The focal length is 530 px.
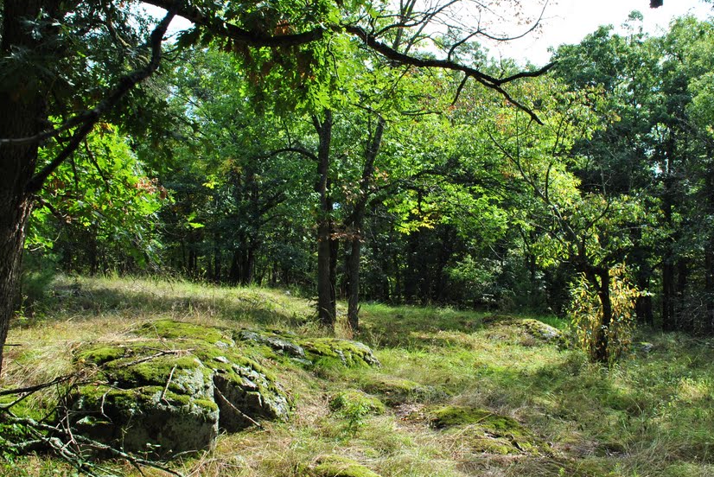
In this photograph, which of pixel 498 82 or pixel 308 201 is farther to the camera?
pixel 308 201

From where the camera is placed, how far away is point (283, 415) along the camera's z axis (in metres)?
4.92

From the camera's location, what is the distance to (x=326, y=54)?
355cm

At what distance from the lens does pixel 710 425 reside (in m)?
5.15

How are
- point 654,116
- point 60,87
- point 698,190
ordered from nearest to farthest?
1. point 60,87
2. point 698,190
3. point 654,116

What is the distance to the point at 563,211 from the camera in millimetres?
9951

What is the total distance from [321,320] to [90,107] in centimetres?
861

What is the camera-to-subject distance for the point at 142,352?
481 cm

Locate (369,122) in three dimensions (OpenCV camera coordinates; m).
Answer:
(0.26, -2.31, 10.44)

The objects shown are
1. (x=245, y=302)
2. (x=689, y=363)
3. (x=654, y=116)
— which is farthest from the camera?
(x=654, y=116)

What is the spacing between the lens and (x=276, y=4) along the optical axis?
3.20 metres

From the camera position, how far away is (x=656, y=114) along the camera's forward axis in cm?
1960

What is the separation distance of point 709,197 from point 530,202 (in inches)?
321

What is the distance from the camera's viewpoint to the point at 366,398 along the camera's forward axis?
5.50 metres

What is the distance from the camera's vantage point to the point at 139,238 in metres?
4.19

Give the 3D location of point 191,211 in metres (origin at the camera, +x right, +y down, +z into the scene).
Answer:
(-6.25, -1.04, 20.39)

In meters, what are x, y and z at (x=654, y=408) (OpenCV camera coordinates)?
(3.45, 1.97, 5.92)

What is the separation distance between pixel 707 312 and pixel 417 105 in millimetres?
9562

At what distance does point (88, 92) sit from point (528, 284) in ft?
66.1

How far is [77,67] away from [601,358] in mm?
8468

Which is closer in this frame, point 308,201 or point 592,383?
point 592,383

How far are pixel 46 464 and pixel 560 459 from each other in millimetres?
3863

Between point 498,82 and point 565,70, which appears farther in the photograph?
point 565,70
